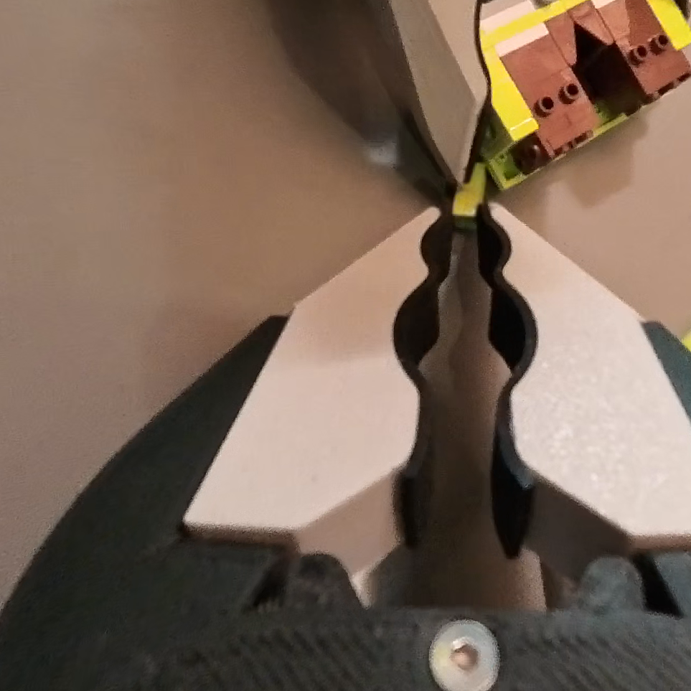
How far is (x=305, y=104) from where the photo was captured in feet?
0.504

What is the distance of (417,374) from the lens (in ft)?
0.469

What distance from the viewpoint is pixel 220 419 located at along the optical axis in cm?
8.4

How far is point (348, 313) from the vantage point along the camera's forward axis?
9.8 cm

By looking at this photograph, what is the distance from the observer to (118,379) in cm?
14.5

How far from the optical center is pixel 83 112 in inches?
5.95

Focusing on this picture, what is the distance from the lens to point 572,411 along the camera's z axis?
76mm
